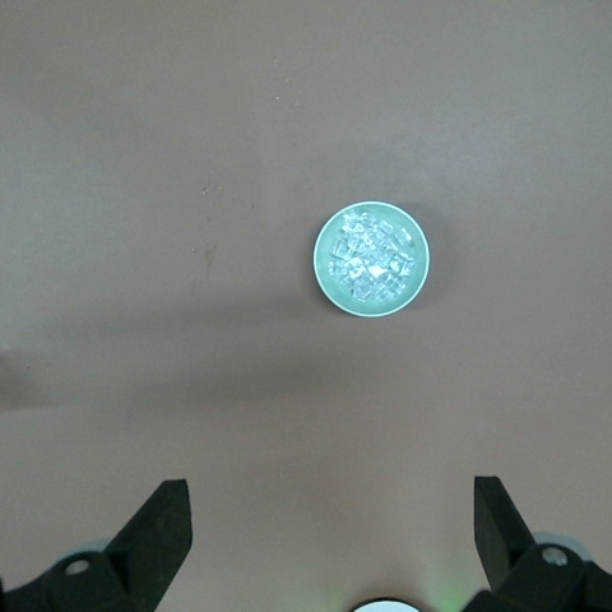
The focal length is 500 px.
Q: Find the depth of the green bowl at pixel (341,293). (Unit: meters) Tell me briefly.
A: The green bowl at pixel (341,293) lies at roughly 0.60 m from the camera.
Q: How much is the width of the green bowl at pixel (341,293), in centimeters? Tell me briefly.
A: The real-world width of the green bowl at pixel (341,293) is close to 14 cm.
